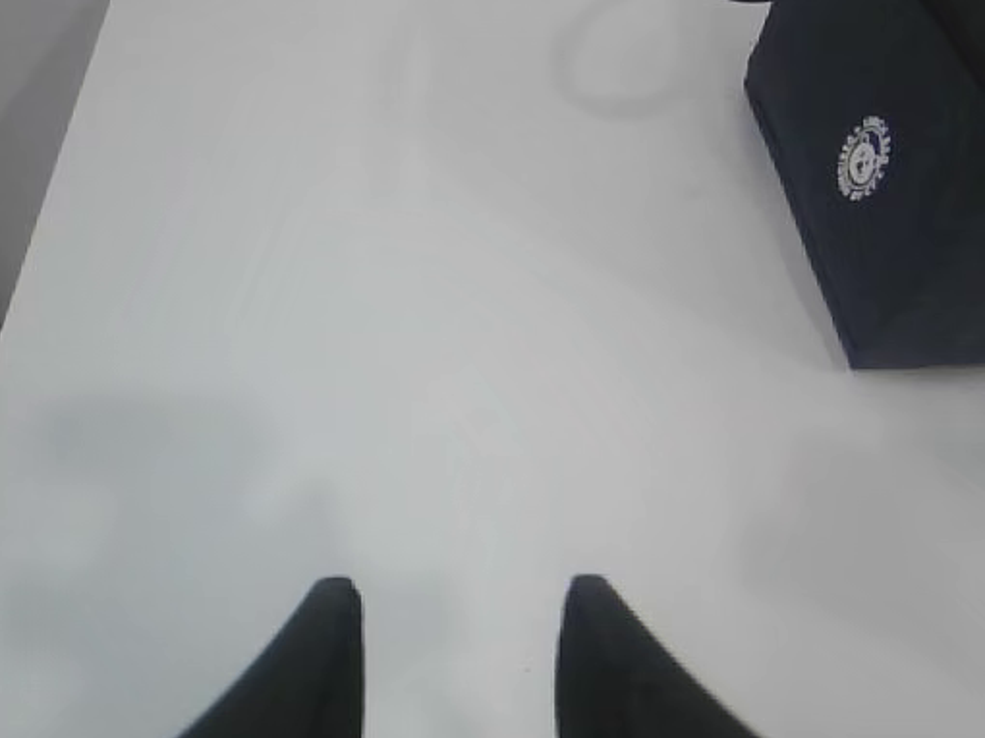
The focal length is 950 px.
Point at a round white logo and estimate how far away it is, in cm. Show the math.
Location: (868, 149)
Edge pixels: (849, 198), (879, 119)
Span in the image = √((879 - 849)² + (198 - 119)²) = 85 px
True span ≈ 3.6 cm
Depth = focal length × true span / span in the image = 950 × 3.6 / 85 = 40.2 cm
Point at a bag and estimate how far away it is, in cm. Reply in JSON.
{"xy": [900, 85], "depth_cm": 37.8}
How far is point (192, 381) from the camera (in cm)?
45.6
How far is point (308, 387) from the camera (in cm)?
44.7
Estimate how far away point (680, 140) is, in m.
0.526
